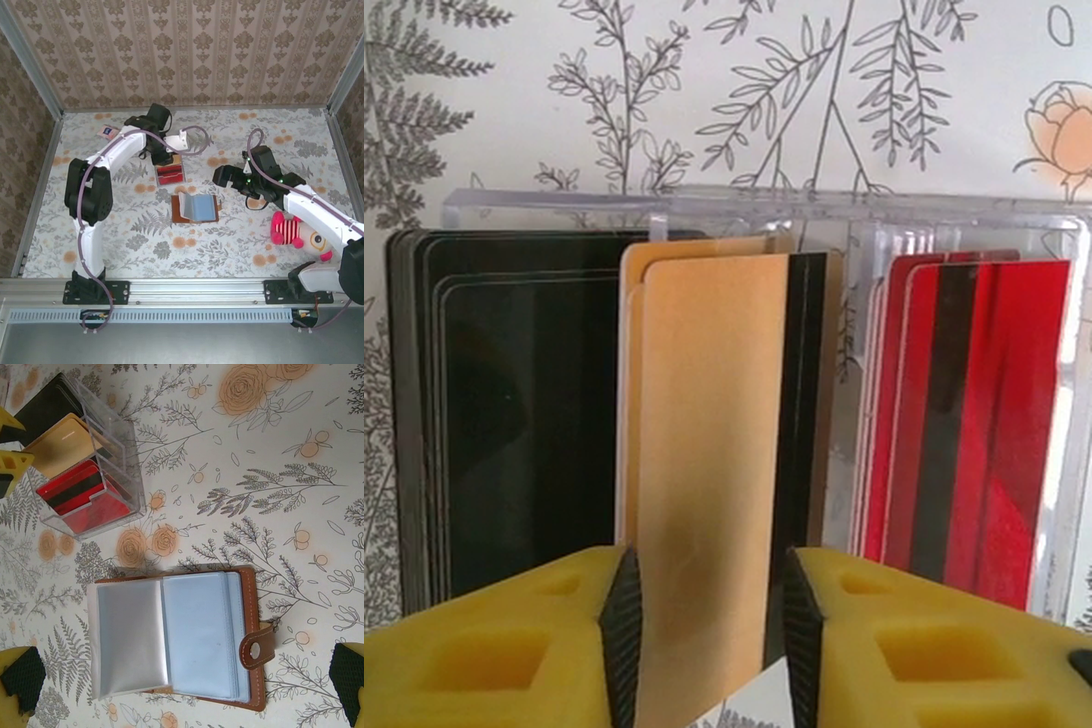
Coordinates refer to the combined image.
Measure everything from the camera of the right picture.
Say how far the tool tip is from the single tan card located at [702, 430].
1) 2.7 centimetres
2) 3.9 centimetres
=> 1)
